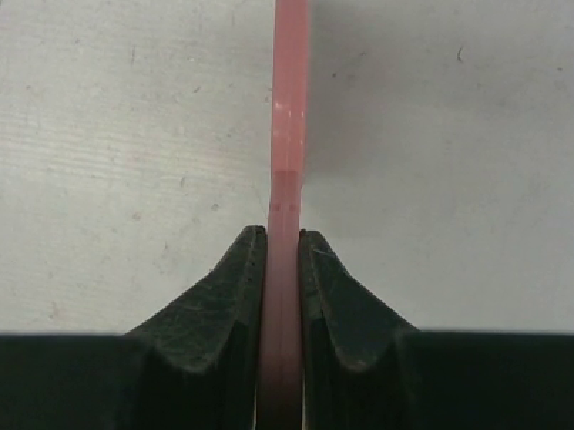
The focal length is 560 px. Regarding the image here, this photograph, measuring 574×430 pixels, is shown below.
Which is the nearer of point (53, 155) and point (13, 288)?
point (53, 155)

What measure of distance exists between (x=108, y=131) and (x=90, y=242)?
65mm

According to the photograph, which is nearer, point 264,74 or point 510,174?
point 264,74

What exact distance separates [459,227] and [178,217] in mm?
157

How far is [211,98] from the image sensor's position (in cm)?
28.6

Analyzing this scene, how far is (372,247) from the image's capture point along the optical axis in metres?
0.320

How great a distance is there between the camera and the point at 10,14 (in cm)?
26.8

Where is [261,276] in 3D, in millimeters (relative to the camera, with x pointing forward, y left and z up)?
(107, 5, -11)

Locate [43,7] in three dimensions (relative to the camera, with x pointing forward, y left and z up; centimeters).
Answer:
(26.7, 11.9, 10.1)

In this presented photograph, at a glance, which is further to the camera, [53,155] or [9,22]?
[53,155]

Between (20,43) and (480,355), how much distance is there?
11.58 inches

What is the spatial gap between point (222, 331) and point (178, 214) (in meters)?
0.235

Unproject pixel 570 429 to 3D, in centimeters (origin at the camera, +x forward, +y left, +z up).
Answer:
(3.1, -1.6, -1.2)

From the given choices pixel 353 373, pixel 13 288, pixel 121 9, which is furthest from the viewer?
pixel 13 288

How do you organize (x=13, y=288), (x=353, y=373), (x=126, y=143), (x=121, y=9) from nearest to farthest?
(x=353, y=373) < (x=121, y=9) < (x=126, y=143) < (x=13, y=288)

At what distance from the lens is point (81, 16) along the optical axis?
26.9 cm

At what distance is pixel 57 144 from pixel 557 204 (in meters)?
0.276

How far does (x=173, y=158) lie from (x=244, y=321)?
0.222 meters

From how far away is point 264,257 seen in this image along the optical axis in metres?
0.121

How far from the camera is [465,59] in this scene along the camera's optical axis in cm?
28.3

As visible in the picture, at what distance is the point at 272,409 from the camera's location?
0.355 ft

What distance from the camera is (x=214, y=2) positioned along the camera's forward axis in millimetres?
269

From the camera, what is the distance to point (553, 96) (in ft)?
0.955
